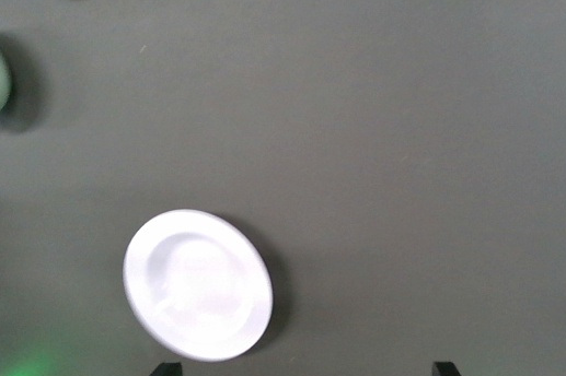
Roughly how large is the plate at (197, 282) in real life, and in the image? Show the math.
Actual span: about 22.0 cm
Edges: (140, 228), (255, 343)
Apparent span = sqrt((255 - 140)^2 + (343 - 228)^2) = 163 px
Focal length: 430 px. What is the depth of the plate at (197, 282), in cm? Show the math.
Distance from the camera = focal length * actual span / apparent span = 430 * 22.0 / 163 = 58.0 cm
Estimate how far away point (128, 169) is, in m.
0.585
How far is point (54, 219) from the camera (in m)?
0.640
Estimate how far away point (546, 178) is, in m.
0.468
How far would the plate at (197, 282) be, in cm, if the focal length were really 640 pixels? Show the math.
Distance from the camera = focal length * actual span / apparent span = 640 * 22.0 / 163 = 86.4 cm
